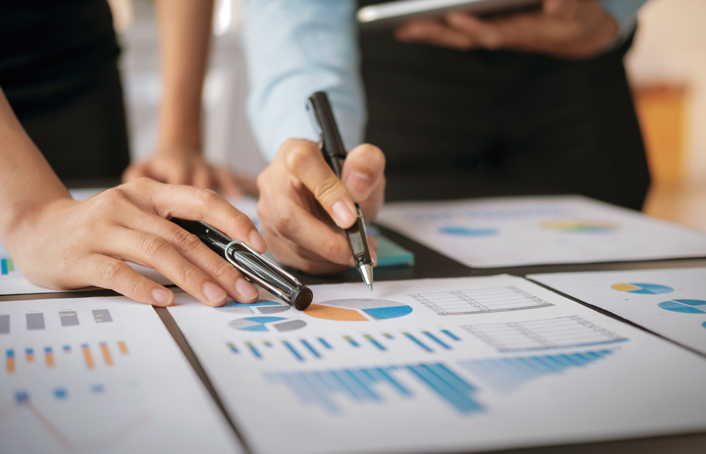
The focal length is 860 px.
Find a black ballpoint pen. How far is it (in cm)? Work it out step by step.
Location: (336, 165)
Endpoints: (316, 92), (371, 289)
Span in the image = √((371 − 316)² + (289 − 92)²) = 205 px
Actual span ≈ 13.0 cm
Distance = focal length × actual span ÷ span in the image = 860 × 13.0 ÷ 205 = 54.5 cm
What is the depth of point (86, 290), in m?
0.474
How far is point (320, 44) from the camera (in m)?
0.685
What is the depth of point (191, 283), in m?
0.457
